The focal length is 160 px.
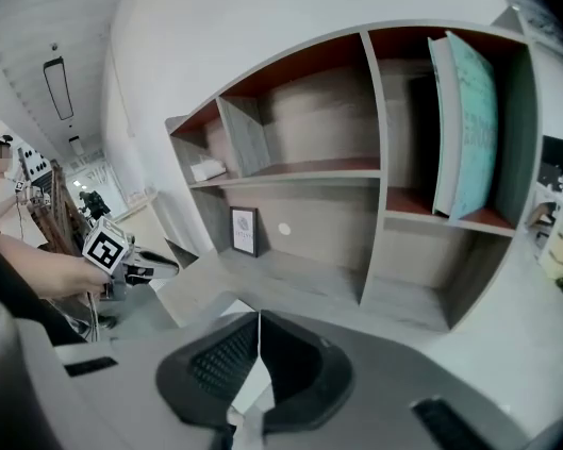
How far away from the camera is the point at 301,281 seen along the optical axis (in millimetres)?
504

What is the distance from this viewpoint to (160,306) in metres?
0.985

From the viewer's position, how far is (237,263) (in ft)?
2.089

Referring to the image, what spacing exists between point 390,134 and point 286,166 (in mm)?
246

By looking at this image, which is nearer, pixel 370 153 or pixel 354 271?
pixel 370 153

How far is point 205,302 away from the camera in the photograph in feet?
1.540

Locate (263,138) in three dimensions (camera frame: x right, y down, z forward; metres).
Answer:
(-0.047, -0.248, 0.431)

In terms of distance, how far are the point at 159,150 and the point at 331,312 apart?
1.245m

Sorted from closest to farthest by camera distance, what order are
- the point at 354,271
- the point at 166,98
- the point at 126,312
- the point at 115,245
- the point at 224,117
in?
1. the point at 115,245
2. the point at 224,117
3. the point at 354,271
4. the point at 166,98
5. the point at 126,312

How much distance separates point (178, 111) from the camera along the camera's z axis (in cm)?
55.4

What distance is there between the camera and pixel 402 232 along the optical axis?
0.368 metres

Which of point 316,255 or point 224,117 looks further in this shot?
point 316,255

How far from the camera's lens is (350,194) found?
1.315 ft

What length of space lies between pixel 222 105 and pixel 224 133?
0.685ft

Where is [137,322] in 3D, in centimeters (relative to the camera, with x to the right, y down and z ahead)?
(-113.8, 79.0, 85.3)

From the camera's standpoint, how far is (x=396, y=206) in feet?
0.838

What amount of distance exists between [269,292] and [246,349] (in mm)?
426

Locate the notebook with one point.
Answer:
[251,385]
